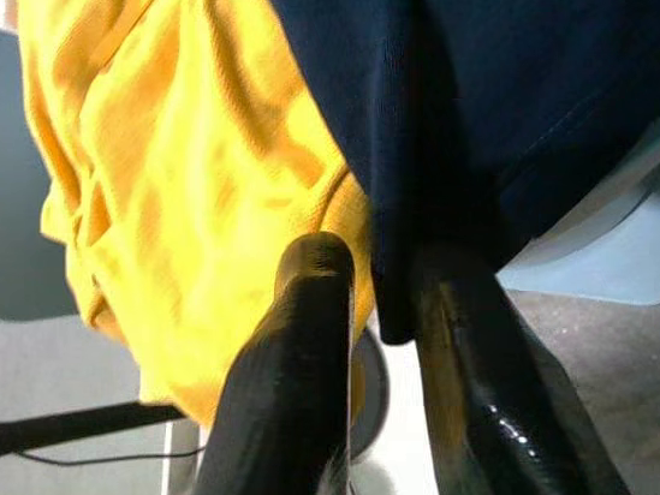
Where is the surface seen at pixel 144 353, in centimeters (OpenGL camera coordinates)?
(-6.4, -3.7, -17.1)

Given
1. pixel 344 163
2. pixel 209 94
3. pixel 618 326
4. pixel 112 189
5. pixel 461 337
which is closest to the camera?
pixel 461 337

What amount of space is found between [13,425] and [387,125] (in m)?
0.649

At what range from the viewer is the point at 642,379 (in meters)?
0.596

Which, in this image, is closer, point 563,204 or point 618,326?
point 563,204

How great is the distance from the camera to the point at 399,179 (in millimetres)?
94

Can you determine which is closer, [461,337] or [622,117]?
[461,337]

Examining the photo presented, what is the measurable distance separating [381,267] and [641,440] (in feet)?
2.186

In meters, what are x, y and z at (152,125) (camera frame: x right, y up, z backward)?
(-0.064, 0.044, -0.175)

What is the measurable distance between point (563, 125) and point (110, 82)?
0.529 ft

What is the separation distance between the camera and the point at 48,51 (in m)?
0.197

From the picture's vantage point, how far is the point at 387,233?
9.6cm

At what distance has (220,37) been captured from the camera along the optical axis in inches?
5.75

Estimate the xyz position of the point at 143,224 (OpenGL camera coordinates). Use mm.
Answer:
(-66, 8, -174)

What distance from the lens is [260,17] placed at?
14.0 centimetres

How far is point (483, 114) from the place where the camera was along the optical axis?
0.096 m

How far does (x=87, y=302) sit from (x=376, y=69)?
8.22 inches

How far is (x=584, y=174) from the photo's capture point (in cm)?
10.0

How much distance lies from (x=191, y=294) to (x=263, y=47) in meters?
0.081

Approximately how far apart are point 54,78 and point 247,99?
108 mm

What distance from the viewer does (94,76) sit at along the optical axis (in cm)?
19.5

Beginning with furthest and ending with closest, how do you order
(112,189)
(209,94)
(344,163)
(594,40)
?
(112,189), (209,94), (344,163), (594,40)

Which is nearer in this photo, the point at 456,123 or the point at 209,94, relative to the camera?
the point at 456,123
